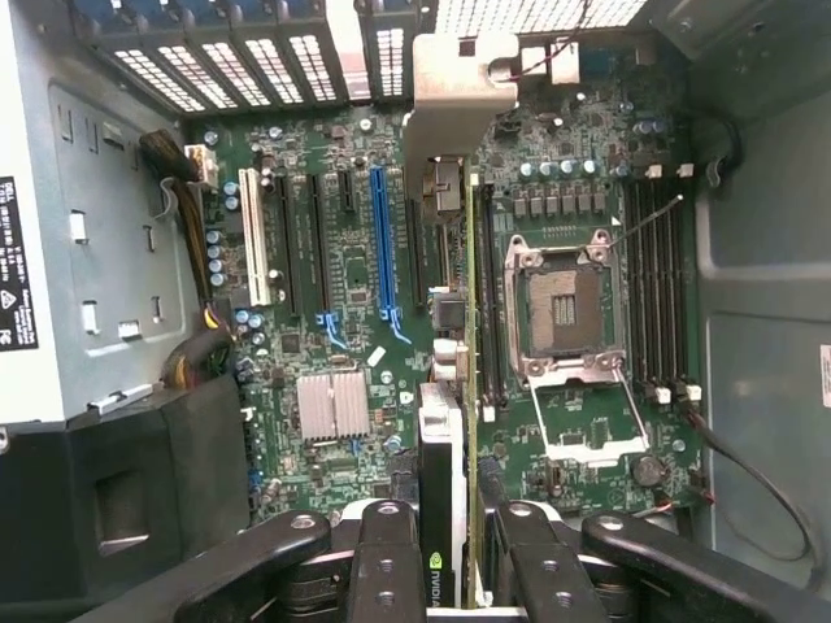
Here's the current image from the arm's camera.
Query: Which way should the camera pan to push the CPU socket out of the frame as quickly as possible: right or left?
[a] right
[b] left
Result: [b]
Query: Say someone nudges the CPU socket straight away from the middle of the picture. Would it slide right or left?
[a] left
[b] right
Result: [b]
